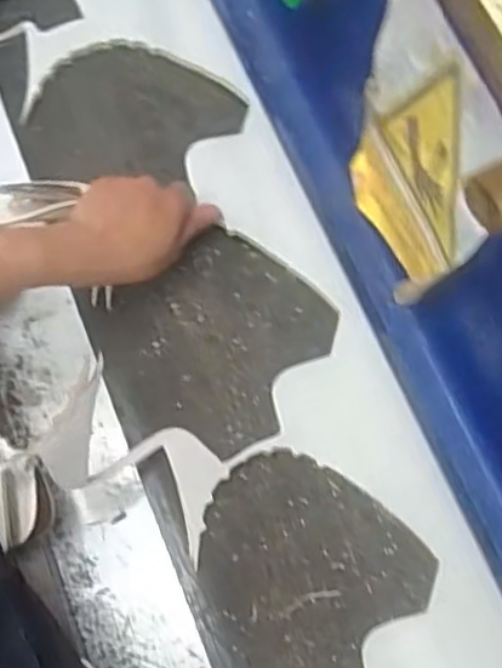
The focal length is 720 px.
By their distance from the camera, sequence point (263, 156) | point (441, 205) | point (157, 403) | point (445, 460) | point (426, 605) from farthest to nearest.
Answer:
point (263, 156) > point (157, 403) > point (426, 605) > point (445, 460) > point (441, 205)

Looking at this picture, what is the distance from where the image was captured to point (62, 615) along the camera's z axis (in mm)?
556

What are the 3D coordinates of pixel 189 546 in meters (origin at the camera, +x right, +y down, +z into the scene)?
(-0.050, 0.174, 0.564)

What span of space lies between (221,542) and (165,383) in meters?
0.147

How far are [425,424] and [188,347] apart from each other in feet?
0.758

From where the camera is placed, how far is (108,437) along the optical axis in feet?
2.097

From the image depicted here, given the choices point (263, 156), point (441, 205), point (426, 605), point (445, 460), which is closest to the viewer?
point (441, 205)

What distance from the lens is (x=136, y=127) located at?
73.2cm

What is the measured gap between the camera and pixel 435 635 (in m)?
0.519

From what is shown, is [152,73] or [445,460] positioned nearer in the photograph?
[445,460]

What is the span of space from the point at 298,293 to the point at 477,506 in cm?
27.1

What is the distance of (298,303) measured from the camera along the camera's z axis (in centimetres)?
65.4

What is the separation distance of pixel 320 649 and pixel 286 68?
0.442 metres

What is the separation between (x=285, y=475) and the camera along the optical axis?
1.913 feet

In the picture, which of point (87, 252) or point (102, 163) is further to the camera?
point (102, 163)

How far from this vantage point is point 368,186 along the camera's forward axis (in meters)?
0.495

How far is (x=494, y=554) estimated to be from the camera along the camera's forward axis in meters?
0.436

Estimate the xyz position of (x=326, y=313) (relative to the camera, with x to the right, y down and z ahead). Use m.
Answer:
(0.066, -0.013, 0.646)

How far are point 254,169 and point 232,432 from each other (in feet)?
0.817

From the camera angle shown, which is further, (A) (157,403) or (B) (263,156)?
(B) (263,156)

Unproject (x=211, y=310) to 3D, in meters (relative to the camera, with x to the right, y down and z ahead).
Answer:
(-0.035, -0.015, 0.651)

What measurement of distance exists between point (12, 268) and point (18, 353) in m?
0.162

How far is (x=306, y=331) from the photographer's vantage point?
0.638 meters
